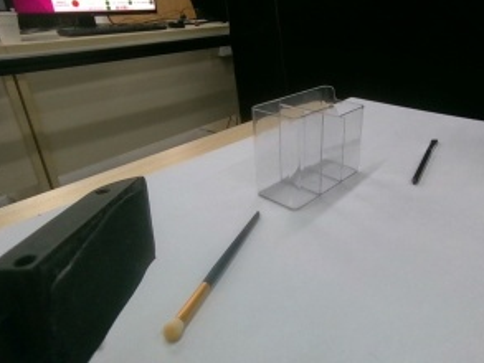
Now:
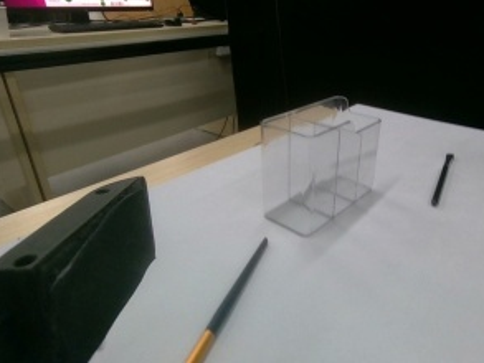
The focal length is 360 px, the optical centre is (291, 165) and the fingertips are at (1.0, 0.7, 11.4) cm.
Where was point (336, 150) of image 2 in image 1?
[320, 133]
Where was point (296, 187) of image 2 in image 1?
[287, 168]
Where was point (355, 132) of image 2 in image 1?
[339, 116]
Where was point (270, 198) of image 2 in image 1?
[262, 179]
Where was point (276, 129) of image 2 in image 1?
[266, 114]
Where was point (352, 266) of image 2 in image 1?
[336, 234]
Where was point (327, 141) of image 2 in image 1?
[312, 123]
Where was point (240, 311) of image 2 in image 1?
[233, 269]
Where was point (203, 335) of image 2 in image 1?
[200, 286]
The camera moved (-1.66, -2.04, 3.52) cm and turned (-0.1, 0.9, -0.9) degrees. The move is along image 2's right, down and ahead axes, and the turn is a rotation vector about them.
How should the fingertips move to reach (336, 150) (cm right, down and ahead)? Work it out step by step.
Same point in image 1: (320, 133)
Lens distortion: small
Corrected for the turn = (320, 133) rotated by (0.1, -0.9, 0.9) degrees = (315, 133)
Shift in x = 315 - 336 = -21 px
Pixels from centre = 315 - 291 = 24 px
Depth = (focal length * move right - pixels from centre * move ahead) / shift = (360 * (-1.66) - 24 * 3.52) / (-21) = (-597.6 - 84.48) / (-21) = -682.08 / (-21) = 32.5 cm
Right of the camera = (x - centre x) * depth / focal length = (336 - 291) * 32.5 / 360 = 4.1 cm
Down from the camera = (y - centre y) * depth / focal length = (150 - 165) * 32.5 / 360 = -1.4 cm
From the fingertips = (right, down, depth) - fingertips = (4.1, -1.4, 32.5) - (1.0, 0.7, 11.4) = (3.1, -2.1, 21.1) cm
Would the fingertips close on that exact spot? no
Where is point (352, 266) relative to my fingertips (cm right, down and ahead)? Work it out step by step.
Same point in image 1: (336, 234)
Lens distortion: small
Corrected for the turn = (336, 234) rotated by (0.1, -0.9, 0.9) degrees = (329, 234)
Shift in y = 234 - 266 = -32 px
Pixels from centre = 234 - 165 = 69 px
Depth = (focal length * move down - pixels from centre * move ahead) / shift = (360 * (-2.04) - 69 * 3.52) / (-32) = (-734.4 - 242.88) / (-32) = -977.28 / (-32) = 30.5 cm
Right of the camera = (x - centre x) * depth / focal length = (352 - 291) * 30.5 / 360 = 5.2 cm
Down from the camera = (y - centre y) * depth / focal length = (266 - 165) * 30.5 / 360 = 8.6 cm
From the fingertips = (right, down, depth) - fingertips = (5.2, 8.6, 30.5) - (1.0, 0.7, 11.4) = (4.2, 7.9, 19.1) cm
Would the fingertips close on that exact spot? no
